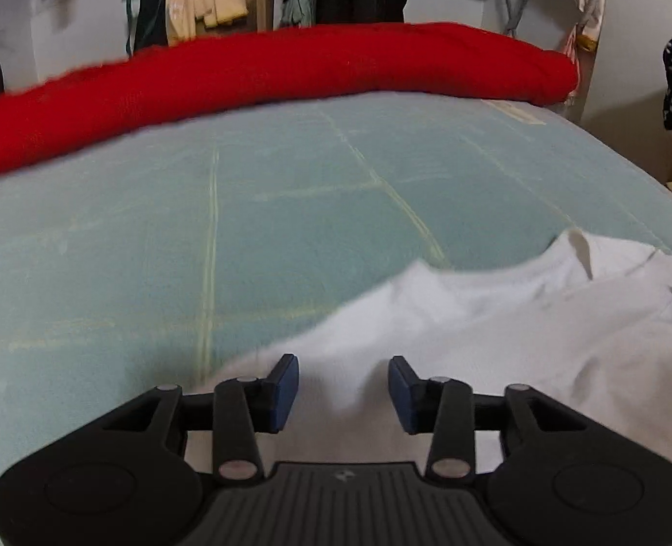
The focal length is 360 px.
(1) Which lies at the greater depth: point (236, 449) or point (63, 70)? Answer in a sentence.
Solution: Point (63, 70) is farther.
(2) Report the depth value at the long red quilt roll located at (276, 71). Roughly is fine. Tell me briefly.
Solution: Close to 49 cm.
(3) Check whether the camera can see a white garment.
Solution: yes
